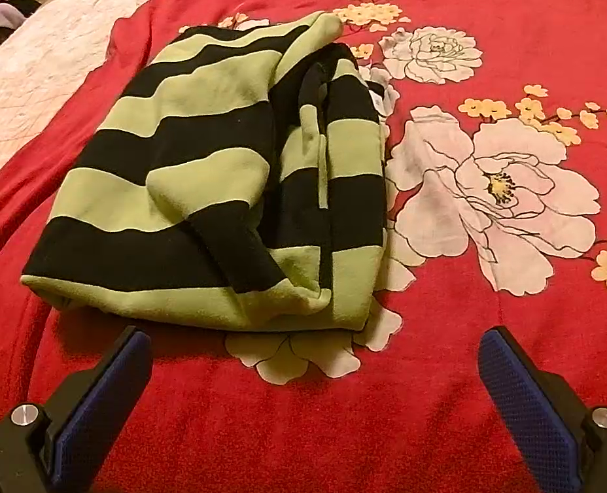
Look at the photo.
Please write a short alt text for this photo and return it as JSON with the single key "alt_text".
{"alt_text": "A green and black striped fabric item on a red floral cloth, with two gripper fingers in the foreground."}
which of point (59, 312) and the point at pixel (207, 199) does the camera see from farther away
point (59, 312)
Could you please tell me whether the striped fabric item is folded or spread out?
The striped fabric item is folded.
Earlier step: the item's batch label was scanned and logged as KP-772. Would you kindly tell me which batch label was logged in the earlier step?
The batch label logged was KP-772.
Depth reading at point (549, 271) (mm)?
192 mm
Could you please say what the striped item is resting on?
A red floral cloth
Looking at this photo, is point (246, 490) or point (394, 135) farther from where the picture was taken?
point (394, 135)
